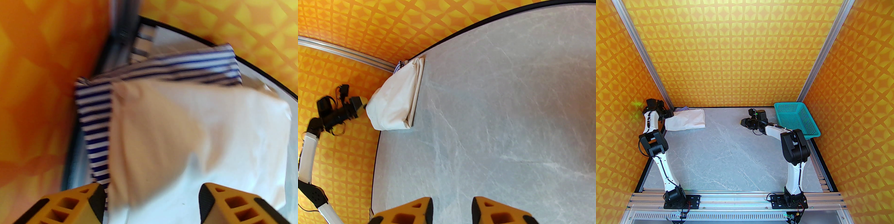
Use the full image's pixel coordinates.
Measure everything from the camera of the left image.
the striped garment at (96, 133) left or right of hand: left
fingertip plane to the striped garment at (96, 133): 7.5 cm
